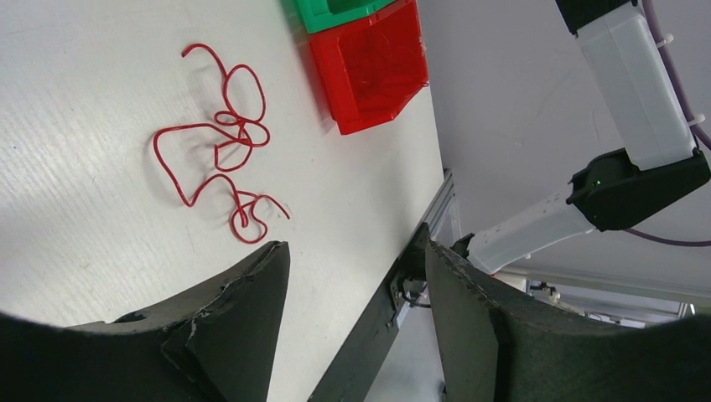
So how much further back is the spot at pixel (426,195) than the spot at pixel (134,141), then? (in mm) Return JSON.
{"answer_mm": 506}
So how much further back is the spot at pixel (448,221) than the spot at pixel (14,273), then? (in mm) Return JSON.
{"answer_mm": 686}
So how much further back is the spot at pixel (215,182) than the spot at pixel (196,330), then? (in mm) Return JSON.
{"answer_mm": 257}
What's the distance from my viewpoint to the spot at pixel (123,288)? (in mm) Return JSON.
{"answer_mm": 260}
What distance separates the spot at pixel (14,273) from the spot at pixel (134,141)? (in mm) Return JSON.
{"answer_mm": 107}
